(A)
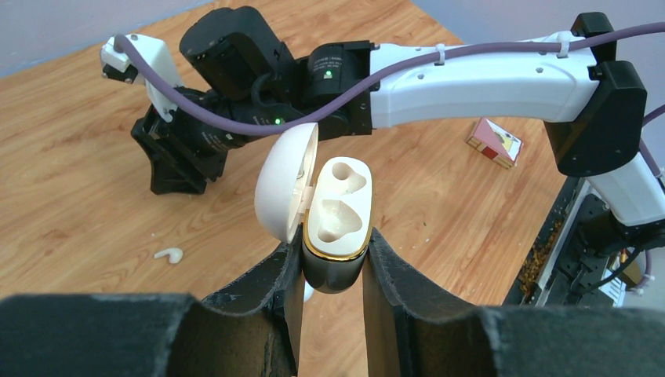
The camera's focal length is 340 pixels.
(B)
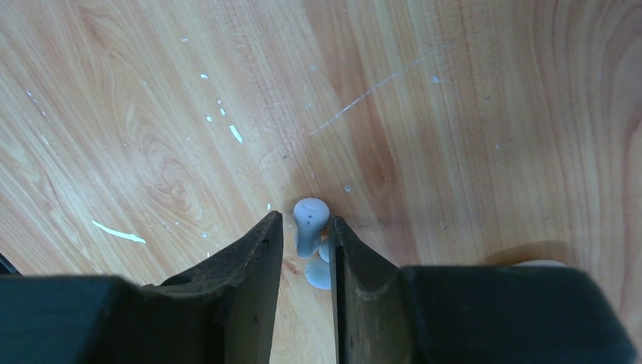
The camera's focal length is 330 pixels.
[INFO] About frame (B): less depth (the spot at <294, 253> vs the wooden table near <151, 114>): the wooden table near <151, 114>
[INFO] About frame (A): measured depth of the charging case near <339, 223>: 11cm
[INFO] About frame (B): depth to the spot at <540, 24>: 10cm
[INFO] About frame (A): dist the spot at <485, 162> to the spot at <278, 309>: 61cm
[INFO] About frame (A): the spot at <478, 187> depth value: 58cm
